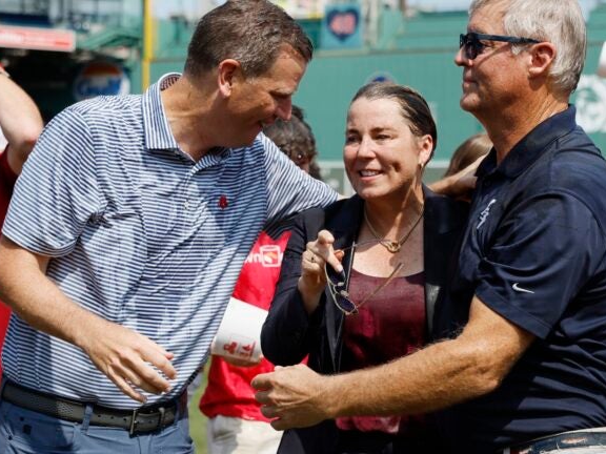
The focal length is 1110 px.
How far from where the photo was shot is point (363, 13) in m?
32.4

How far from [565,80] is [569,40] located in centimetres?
11

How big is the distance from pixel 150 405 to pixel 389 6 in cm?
3109

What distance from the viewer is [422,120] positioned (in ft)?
12.3

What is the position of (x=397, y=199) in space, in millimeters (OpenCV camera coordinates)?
(316, -93, 3712)

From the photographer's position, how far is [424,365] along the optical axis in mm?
2864

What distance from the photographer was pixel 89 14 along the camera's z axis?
107 feet

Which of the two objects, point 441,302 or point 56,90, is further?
point 56,90

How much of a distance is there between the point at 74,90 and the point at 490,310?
108 feet

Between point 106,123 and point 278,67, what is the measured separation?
0.57 metres

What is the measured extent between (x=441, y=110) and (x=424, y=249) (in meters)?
22.4

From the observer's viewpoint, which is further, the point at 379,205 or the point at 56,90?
the point at 56,90

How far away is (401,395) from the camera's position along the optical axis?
2.88 m

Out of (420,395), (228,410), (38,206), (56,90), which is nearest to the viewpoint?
(420,395)

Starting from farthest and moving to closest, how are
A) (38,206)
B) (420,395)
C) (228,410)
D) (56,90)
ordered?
(56,90) → (228,410) → (38,206) → (420,395)

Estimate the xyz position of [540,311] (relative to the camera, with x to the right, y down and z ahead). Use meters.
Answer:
(0.60, 0.21, 2.79)

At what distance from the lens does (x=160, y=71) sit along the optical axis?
29.2 m

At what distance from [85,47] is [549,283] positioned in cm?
3063

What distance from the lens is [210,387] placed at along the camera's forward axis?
5.25 meters

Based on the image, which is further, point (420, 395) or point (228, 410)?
point (228, 410)

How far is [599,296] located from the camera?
290 cm

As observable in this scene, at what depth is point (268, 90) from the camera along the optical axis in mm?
3541

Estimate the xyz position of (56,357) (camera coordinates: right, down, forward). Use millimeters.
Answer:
(-777, 413, 3529)
